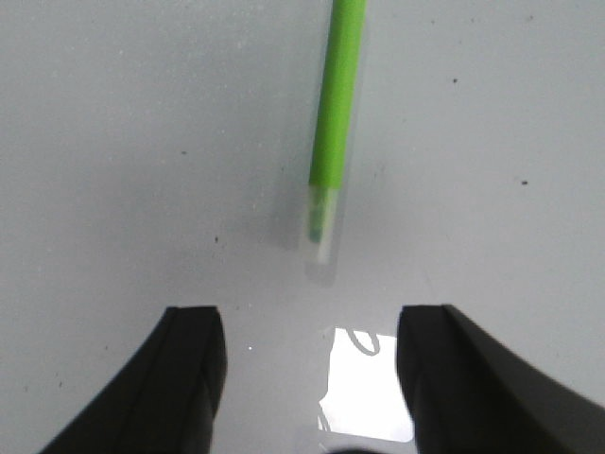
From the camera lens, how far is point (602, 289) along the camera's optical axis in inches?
9.00

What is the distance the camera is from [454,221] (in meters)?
0.23

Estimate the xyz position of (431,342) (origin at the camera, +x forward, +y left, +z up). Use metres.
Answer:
(0.097, -0.027, -0.026)

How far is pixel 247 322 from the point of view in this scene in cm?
22.8

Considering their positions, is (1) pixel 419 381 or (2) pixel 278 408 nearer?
(1) pixel 419 381

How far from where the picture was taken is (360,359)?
0.746 feet

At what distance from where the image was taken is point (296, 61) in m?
0.23

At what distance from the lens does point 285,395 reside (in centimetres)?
22.7

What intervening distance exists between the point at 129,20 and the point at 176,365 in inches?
7.80

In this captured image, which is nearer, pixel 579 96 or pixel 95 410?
pixel 95 410

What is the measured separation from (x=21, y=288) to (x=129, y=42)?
0.430ft

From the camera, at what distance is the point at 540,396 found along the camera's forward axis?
0.07 metres

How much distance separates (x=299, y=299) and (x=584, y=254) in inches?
5.54

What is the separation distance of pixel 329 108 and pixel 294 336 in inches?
4.41

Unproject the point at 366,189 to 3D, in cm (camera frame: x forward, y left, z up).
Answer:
(22.9, -3.3, 1.3)

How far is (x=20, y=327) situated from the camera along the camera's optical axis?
0.23 metres

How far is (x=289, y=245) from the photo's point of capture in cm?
22.8

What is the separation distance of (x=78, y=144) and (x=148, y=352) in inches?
6.64

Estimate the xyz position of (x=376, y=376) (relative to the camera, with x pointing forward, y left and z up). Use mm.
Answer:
(227, -38, -78)

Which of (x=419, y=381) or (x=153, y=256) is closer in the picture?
(x=419, y=381)

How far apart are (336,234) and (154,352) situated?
0.14 metres
